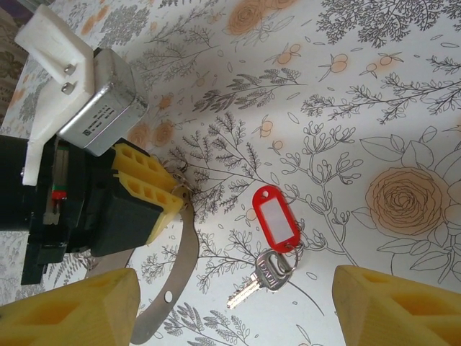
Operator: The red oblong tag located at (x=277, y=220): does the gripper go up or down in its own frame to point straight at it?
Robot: Down.
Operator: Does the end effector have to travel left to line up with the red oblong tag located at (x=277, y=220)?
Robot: No.
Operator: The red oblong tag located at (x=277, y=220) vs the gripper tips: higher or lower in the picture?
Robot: Higher.
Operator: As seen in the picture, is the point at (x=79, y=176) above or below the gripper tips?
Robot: Above.
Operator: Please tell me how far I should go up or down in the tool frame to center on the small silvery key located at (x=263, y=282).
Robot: 73 mm down.
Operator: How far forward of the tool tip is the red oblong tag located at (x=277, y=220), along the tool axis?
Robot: Approx. 89 mm.
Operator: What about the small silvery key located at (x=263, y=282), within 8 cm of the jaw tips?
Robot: No.
